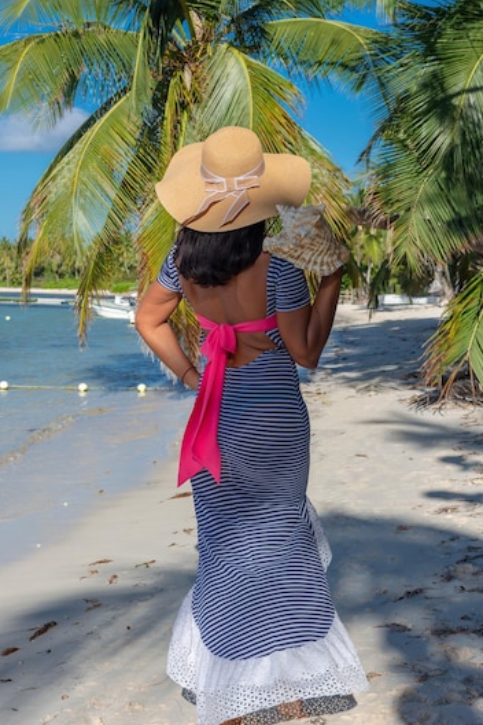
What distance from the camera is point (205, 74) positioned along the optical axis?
12777 millimetres

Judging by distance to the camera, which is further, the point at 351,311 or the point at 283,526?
the point at 351,311

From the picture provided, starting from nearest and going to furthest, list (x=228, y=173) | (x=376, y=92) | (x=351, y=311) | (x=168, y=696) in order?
1. (x=228, y=173)
2. (x=168, y=696)
3. (x=376, y=92)
4. (x=351, y=311)

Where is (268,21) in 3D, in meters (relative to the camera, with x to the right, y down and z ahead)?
(0.37, -4.67, 13.72)

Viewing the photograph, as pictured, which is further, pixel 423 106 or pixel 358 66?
pixel 358 66

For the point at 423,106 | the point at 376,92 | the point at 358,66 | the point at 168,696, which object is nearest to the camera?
the point at 168,696

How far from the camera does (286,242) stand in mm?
2865

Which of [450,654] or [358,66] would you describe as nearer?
[450,654]

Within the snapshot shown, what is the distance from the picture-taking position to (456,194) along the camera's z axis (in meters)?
8.96

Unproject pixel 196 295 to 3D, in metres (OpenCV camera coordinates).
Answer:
(-0.14, -0.21, 3.19)

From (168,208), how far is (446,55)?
6525mm

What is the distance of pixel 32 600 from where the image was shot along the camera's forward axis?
5382mm

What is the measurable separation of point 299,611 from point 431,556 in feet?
7.51

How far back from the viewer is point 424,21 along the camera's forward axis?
10219 millimetres

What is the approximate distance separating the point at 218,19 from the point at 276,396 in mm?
11132

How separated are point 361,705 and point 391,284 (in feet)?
221

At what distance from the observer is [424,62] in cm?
921

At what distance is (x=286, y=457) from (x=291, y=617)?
51 cm

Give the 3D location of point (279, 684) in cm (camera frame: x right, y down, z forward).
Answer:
(12, 101, 309)

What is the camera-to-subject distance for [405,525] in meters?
6.09

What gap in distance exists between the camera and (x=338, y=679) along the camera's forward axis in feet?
10.3

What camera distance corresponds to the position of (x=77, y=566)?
20.4 ft

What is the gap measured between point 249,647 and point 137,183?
33.0 feet
